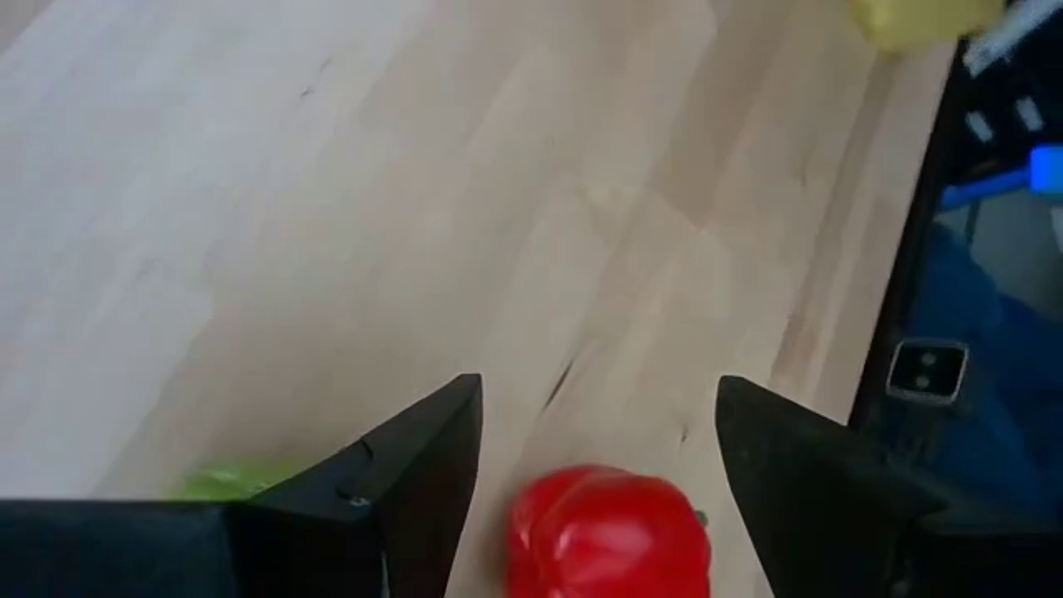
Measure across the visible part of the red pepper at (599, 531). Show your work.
Real span ≈ 8.1 cm
Edges: (507, 531), (706, 531)
Span in pixels = 706 - 507 = 199 px
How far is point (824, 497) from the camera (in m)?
0.071
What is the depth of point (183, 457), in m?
0.190
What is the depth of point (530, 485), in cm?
25.7
